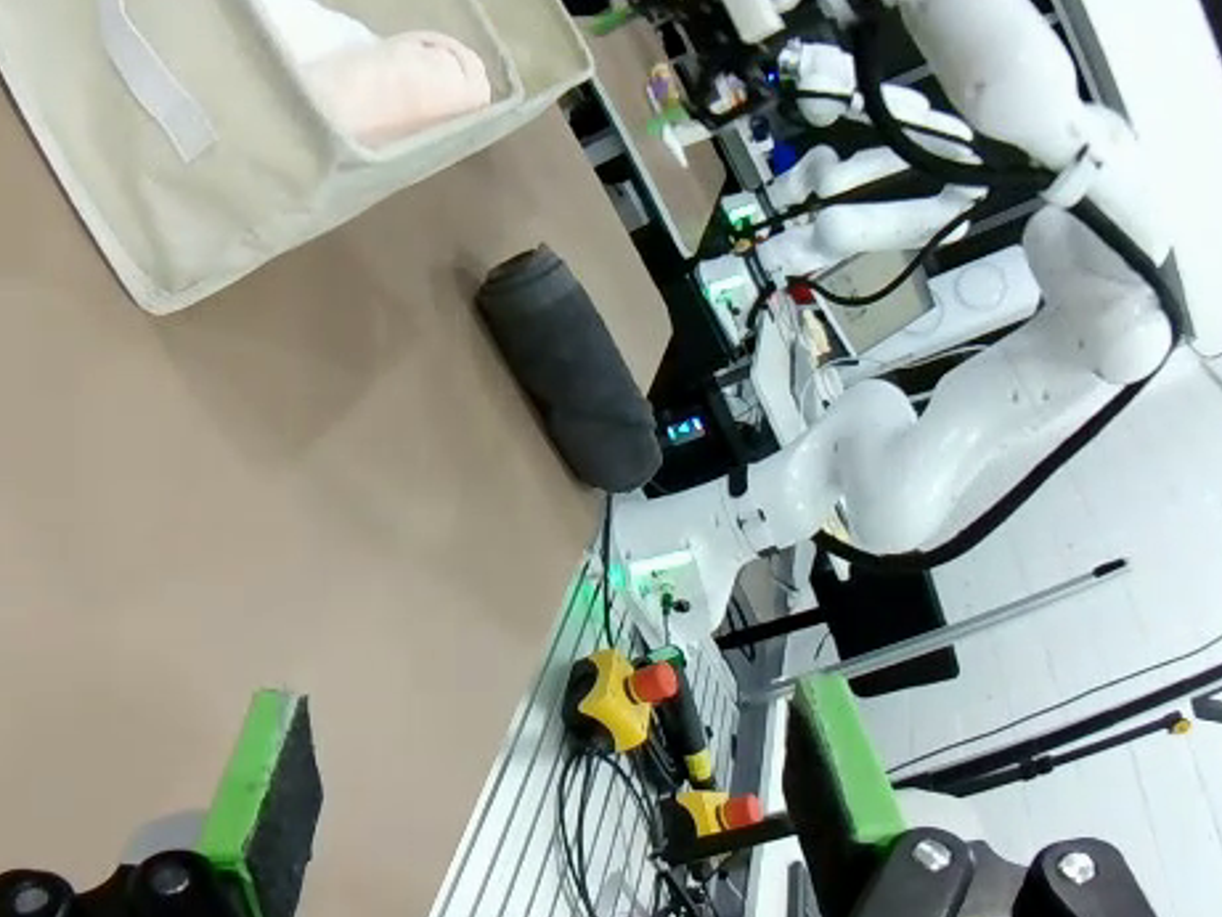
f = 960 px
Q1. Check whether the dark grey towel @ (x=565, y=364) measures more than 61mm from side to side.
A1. Yes

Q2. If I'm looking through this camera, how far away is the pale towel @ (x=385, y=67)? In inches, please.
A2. About 18.9in.

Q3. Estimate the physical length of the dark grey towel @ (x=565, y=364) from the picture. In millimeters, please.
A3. around 207mm

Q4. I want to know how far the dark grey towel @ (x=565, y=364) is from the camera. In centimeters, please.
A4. Its depth is about 72.6cm.

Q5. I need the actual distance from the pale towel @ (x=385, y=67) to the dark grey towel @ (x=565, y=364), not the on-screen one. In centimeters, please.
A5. Looks like 29.9cm.

